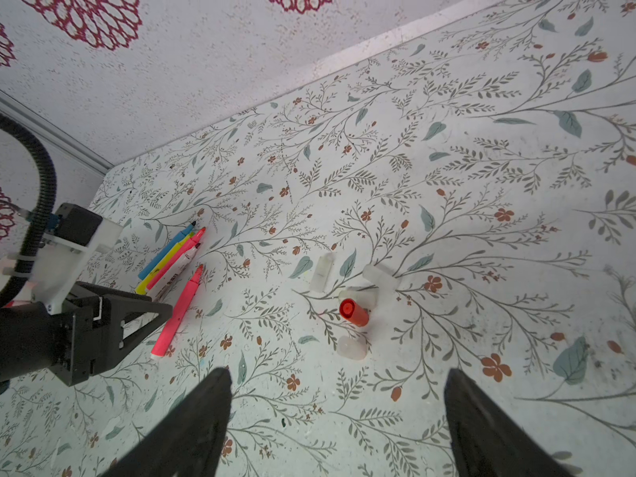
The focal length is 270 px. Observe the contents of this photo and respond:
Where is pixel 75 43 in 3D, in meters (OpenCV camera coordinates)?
(-0.460, -0.348, 0.537)

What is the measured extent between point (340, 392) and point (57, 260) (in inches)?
11.11

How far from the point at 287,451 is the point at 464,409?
22.3 cm

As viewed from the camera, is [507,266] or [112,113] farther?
[112,113]

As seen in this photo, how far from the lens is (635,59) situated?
0.777 ft

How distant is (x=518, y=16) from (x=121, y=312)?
584mm

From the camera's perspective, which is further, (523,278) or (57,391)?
(57,391)

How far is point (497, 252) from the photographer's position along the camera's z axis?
8.96 inches

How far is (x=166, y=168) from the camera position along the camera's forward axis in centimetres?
61.3

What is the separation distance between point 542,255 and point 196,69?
64.4cm

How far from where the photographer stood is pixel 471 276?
0.755 ft

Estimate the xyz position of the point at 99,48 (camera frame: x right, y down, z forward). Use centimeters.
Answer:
(-41.8, -34.4, 54.0)

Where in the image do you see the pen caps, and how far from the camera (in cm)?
(353, 311), 23.1 cm

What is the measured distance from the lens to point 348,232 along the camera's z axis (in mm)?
314

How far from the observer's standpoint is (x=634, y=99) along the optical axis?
22.3 centimetres

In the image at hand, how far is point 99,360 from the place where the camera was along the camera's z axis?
10.68 inches

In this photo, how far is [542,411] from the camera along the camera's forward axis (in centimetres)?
17.4

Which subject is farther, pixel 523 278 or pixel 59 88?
pixel 59 88
